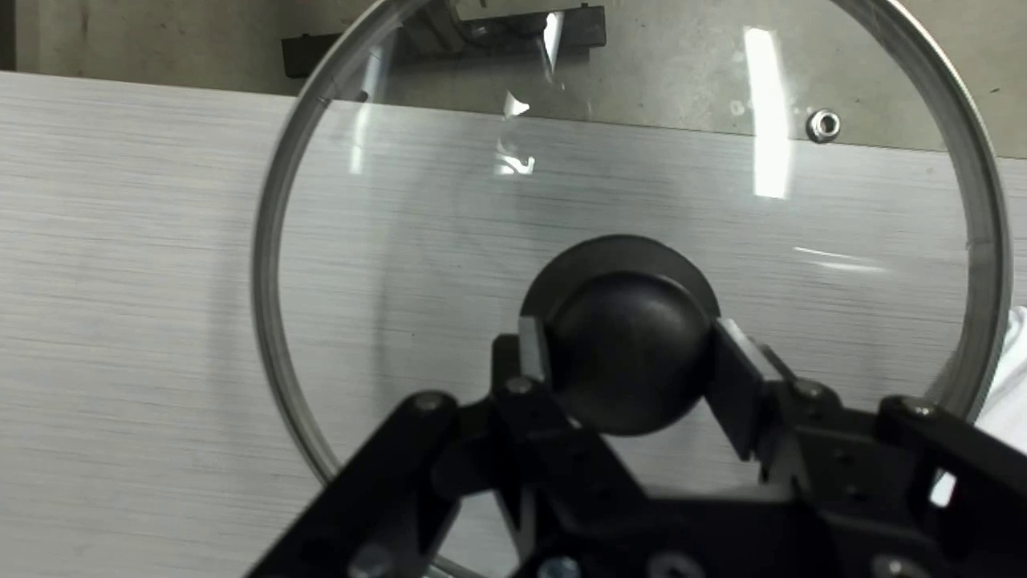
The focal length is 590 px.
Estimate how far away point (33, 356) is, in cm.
31.1
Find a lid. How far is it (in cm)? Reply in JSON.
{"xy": [511, 129], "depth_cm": 28.9}
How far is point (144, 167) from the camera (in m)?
0.30
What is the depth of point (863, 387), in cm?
30.1
